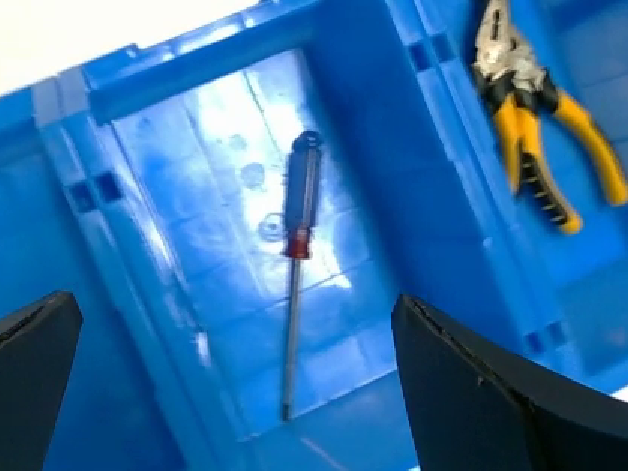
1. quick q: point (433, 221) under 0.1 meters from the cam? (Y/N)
N
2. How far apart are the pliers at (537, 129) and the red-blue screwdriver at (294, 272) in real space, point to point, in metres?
Around 0.171 meters.
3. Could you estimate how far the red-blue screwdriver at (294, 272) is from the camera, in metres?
0.351 meters or so.
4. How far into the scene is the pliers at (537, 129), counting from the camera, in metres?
The camera is 0.370 meters from the pliers at (537, 129).
